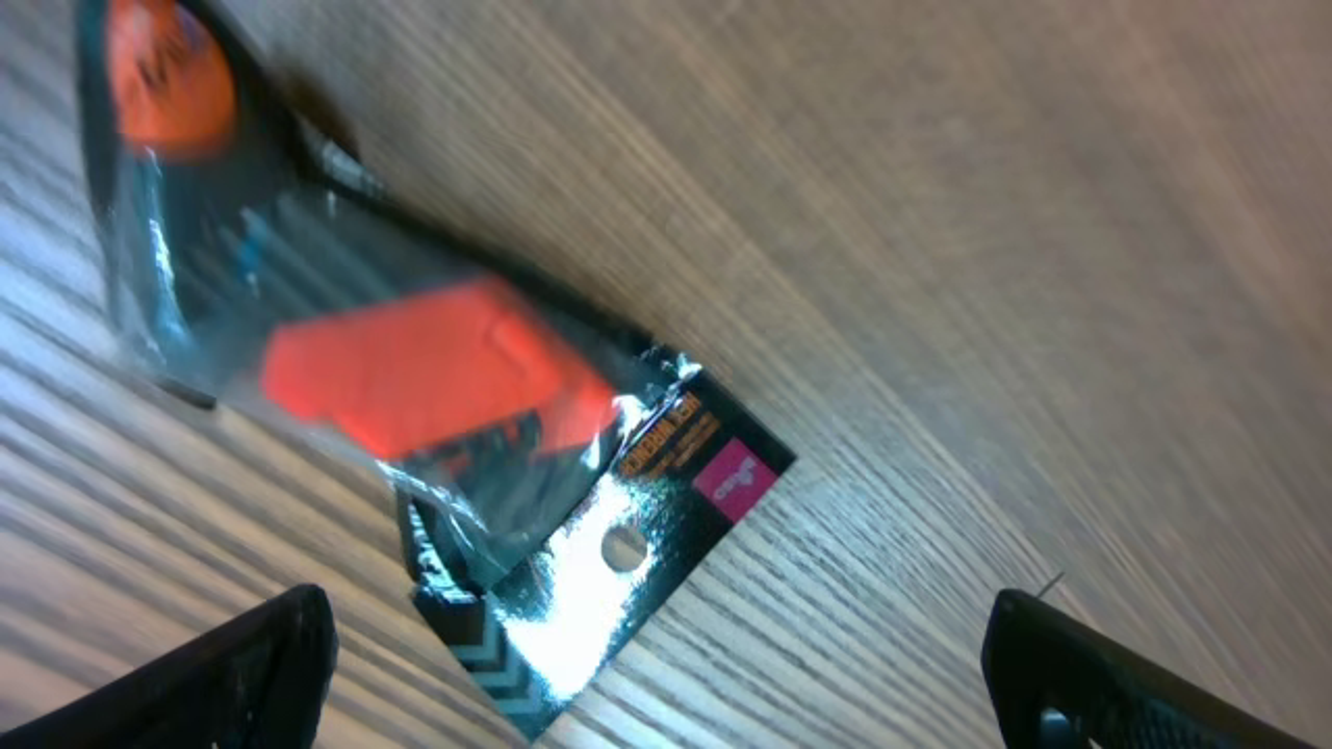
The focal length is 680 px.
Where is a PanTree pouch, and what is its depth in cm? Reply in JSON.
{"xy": [306, 311], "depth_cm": 10.5}
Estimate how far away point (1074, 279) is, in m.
0.161
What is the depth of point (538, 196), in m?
0.134
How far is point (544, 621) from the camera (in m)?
0.148
